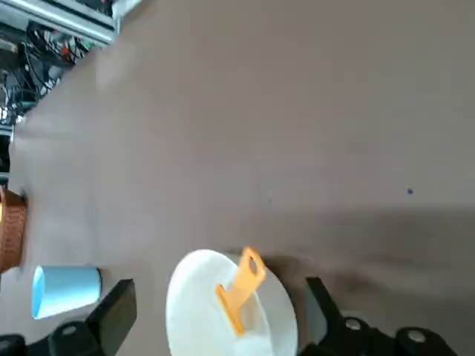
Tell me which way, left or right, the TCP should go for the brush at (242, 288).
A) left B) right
B)
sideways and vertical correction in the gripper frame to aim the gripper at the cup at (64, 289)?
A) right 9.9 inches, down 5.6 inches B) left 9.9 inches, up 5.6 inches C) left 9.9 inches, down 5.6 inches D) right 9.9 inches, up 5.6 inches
C)
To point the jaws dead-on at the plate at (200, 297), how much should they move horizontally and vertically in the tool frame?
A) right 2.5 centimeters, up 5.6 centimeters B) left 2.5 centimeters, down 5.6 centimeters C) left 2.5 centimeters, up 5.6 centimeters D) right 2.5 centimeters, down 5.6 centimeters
B)
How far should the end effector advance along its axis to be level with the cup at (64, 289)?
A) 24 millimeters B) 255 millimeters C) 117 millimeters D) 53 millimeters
B)
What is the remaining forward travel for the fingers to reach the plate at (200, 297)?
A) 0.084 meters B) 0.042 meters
A)
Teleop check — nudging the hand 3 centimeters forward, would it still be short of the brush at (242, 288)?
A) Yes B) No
A)
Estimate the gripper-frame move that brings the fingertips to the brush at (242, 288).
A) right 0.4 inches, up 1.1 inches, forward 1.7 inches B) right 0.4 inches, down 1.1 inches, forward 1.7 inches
B)
